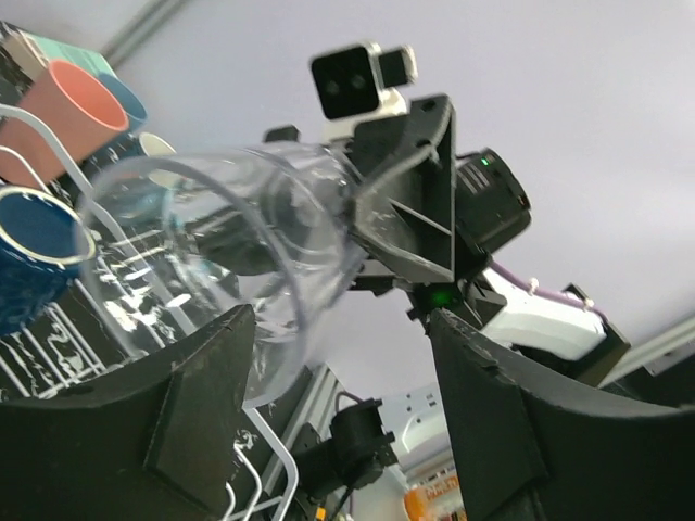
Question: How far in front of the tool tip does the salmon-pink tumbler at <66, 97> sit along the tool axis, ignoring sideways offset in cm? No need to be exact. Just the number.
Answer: 31

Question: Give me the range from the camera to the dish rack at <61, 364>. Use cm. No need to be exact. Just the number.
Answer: 38

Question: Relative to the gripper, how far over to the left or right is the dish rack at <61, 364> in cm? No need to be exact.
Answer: 26 to the left

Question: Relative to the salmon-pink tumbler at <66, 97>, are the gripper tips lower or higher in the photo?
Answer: lower

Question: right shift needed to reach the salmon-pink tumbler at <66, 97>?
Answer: no

